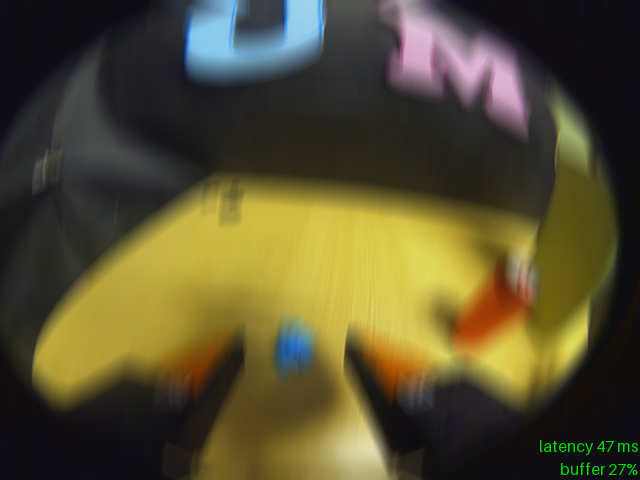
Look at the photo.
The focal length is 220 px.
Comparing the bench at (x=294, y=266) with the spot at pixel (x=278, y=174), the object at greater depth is the spot at pixel (x=278, y=174).
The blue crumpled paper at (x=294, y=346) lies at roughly 17.1cm from the camera.
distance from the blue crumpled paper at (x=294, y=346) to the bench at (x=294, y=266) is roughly 13.0cm
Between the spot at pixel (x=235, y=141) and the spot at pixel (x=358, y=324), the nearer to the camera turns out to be the spot at pixel (x=358, y=324).
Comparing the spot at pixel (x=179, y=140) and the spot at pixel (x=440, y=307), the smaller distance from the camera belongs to the spot at pixel (x=440, y=307).
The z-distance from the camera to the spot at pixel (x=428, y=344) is 18.7cm.
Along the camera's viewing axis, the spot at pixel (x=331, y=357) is 17.3cm out.
